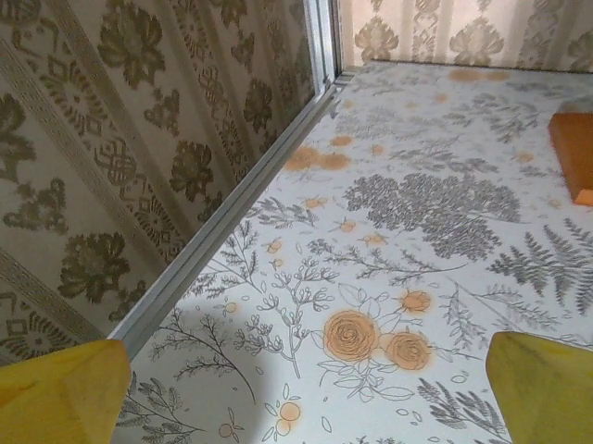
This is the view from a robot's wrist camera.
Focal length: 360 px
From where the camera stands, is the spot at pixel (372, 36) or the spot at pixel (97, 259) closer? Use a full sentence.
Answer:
Of the two, the spot at pixel (372, 36) and the spot at pixel (97, 259), the one nearest the camera is the spot at pixel (97, 259).
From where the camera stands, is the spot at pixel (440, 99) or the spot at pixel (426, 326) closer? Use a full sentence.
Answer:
Of the two, the spot at pixel (440, 99) and the spot at pixel (426, 326), the one nearest the camera is the spot at pixel (426, 326).
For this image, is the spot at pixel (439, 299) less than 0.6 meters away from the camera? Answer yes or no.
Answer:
Yes
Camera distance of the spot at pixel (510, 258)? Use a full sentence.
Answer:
From the look of it, the spot at pixel (510, 258) is 0.283 meters from the camera.
